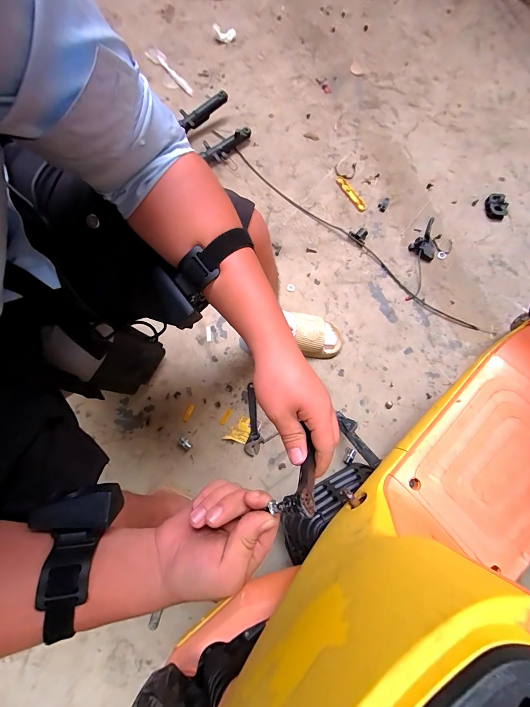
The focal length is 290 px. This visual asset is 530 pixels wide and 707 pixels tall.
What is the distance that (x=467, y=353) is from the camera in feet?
2.898

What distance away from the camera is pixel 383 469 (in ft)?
1.777

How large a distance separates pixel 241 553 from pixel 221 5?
1.979m

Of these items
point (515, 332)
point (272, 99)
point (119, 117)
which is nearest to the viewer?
point (119, 117)

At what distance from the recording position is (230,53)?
45.59 inches

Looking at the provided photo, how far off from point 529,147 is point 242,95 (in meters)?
1.084

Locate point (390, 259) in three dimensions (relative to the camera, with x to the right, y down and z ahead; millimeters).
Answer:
(416, -312, 958)

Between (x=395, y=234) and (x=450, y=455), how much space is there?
29.05 inches

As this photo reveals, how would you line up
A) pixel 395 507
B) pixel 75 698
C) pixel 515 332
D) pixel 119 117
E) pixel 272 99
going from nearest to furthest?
1. pixel 119 117
2. pixel 395 507
3. pixel 515 332
4. pixel 75 698
5. pixel 272 99

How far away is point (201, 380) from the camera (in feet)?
2.861

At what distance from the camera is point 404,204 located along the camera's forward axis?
995 mm

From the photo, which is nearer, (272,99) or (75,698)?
(75,698)

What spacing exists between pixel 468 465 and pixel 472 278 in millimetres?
683

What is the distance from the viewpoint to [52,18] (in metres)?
0.168

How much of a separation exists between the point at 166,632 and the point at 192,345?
76.8 cm

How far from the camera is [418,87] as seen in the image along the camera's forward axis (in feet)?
3.805

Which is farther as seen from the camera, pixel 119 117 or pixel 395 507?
pixel 395 507

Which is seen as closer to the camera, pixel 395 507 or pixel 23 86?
pixel 23 86

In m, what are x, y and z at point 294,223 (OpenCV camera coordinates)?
(0.102, -0.444, 0.990)

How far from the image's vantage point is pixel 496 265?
944mm

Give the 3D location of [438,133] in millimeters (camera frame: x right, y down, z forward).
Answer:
(647, -821, 1082)

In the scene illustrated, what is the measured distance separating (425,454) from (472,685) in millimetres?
389

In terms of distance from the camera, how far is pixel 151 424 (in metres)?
0.861
